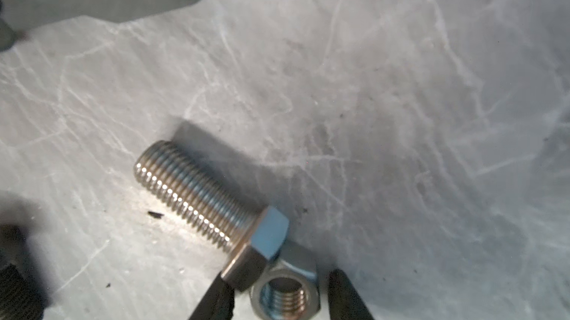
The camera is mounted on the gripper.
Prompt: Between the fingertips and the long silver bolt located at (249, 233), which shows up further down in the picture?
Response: the fingertips

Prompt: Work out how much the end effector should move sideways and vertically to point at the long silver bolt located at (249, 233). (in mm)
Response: left: 8 millimetres, up: 30 millimetres

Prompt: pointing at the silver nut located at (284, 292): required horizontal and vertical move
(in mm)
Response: right: 3 millimetres, down: 4 millimetres

